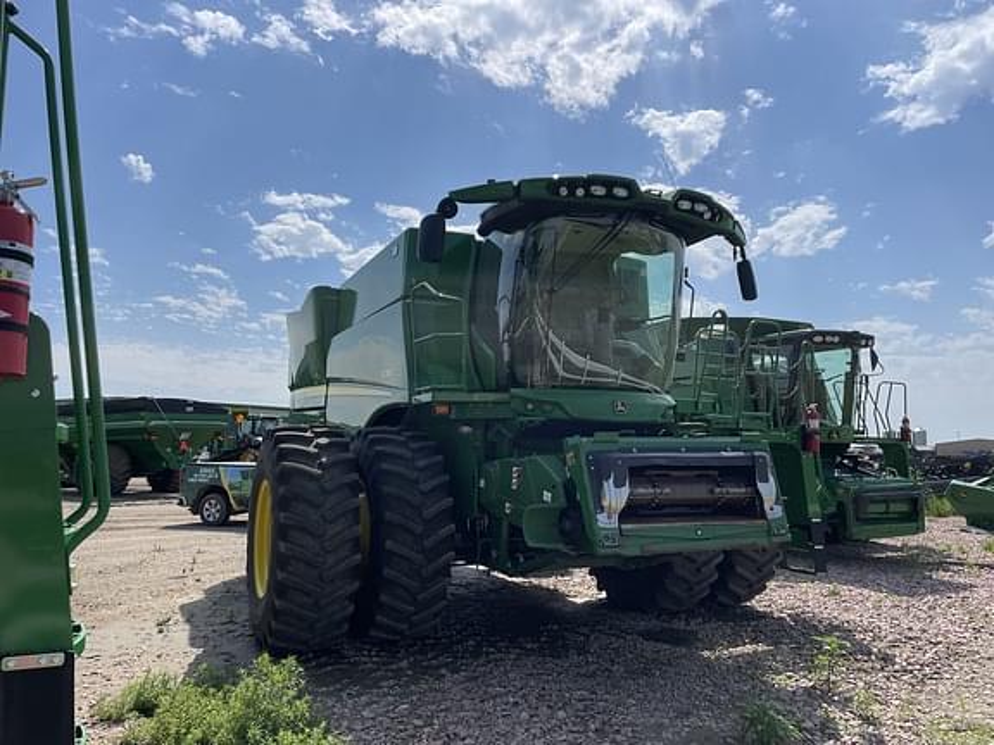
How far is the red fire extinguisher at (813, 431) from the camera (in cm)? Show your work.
Opposite edges: (813, 402), (813, 454)
True span ≈ 37.8 cm
Span in pixels = 454 − 402 = 52 px
Focal length ≈ 820 px
Distance = focal length × true span ÷ span in pixels = 820 × 37.8 ÷ 52 = 596.1 cm
